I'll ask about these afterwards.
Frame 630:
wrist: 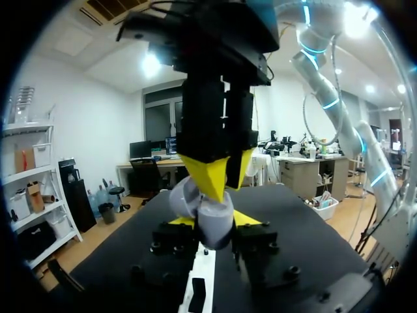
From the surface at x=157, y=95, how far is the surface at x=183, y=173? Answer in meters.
about 2.16 m
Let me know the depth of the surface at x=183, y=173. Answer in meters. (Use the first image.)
about 2.38 m
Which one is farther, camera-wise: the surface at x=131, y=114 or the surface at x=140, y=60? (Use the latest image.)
the surface at x=131, y=114
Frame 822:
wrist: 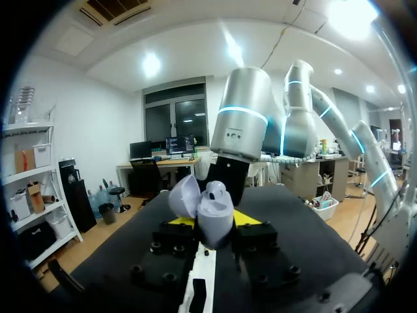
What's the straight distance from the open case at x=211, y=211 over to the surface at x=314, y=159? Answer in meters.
about 1.67 m
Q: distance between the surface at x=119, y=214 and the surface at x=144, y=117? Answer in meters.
about 2.41 m
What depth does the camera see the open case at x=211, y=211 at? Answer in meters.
about 0.09 m
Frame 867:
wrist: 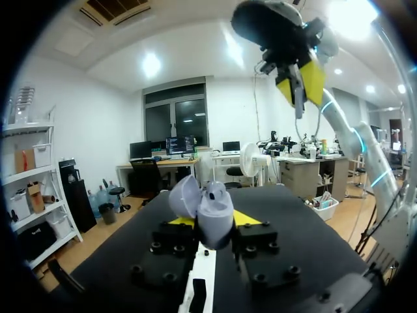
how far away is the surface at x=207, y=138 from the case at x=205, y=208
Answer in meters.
about 2.91 m
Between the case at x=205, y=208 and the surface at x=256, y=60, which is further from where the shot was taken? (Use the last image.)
the surface at x=256, y=60
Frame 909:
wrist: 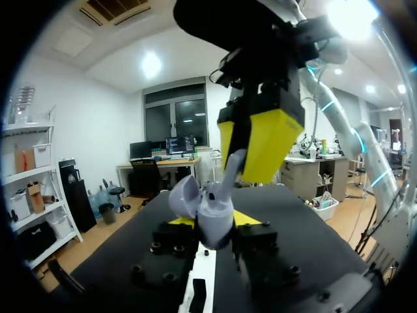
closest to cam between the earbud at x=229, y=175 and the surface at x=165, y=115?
the earbud at x=229, y=175
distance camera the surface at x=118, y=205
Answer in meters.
about 1.86 m
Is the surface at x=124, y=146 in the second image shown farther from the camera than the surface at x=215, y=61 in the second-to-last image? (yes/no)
yes
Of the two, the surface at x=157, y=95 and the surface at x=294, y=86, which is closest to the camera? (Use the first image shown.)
the surface at x=294, y=86
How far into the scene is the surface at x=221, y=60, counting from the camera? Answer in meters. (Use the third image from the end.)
about 2.06 m
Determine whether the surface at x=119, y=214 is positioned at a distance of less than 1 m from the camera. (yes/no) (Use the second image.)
no
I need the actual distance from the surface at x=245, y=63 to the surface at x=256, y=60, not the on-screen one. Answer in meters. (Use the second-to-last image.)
about 0.24 m
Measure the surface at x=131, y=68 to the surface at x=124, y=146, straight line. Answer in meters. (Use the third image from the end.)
about 1.69 m
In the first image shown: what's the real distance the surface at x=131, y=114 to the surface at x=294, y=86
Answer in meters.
about 3.94 m
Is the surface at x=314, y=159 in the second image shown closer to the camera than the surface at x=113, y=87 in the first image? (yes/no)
yes
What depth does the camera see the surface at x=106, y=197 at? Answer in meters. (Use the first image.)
about 1.69 m
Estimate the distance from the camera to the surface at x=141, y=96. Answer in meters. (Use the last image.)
about 2.94 m
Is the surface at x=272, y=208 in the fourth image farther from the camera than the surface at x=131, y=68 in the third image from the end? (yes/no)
no
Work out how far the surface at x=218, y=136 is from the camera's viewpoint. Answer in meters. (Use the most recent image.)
about 2.88 m
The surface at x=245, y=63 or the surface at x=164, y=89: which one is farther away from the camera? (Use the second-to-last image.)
the surface at x=164, y=89
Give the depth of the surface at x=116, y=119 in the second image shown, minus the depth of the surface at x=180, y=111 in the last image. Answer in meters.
-0.72 m
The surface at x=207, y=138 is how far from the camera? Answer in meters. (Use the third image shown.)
about 2.95 m
